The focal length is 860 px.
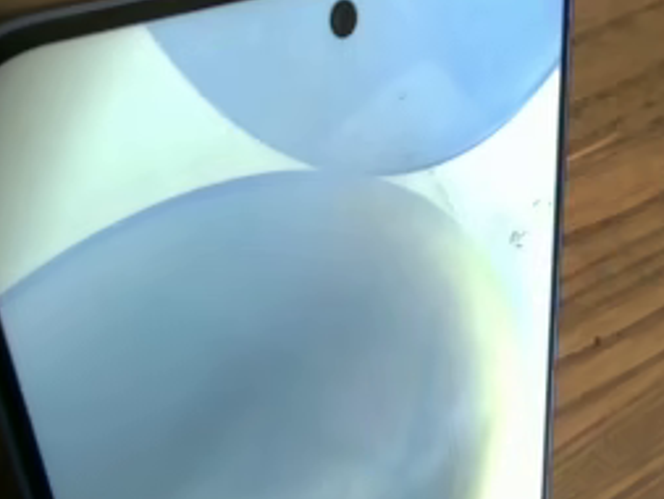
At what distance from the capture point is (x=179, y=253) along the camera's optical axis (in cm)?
7.9

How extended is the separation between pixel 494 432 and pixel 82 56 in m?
0.074

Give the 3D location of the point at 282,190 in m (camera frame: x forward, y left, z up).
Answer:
(0.084, 0.005, 0.006)

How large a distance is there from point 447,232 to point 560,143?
2.1cm

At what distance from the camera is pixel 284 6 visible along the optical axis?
7.8 centimetres

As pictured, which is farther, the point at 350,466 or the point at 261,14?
the point at 350,466

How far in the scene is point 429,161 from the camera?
94 millimetres

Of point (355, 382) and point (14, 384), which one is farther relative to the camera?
point (355, 382)

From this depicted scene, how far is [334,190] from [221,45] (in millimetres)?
19

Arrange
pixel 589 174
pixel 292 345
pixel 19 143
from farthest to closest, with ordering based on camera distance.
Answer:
1. pixel 589 174
2. pixel 292 345
3. pixel 19 143

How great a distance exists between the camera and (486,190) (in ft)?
0.330

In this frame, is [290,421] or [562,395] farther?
[562,395]

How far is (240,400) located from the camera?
0.088m

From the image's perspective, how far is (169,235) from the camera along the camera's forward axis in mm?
78

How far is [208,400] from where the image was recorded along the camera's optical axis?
8.6cm

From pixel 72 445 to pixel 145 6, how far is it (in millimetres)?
40

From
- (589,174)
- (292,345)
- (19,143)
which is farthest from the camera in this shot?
(589,174)

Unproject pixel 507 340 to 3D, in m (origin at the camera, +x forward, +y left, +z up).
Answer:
(0.111, -0.023, -0.012)

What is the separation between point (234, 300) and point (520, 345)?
0.046 meters

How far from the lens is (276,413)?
9.1 centimetres

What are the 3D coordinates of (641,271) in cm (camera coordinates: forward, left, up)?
(14.1, -5.2, -0.4)

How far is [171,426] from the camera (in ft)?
0.275
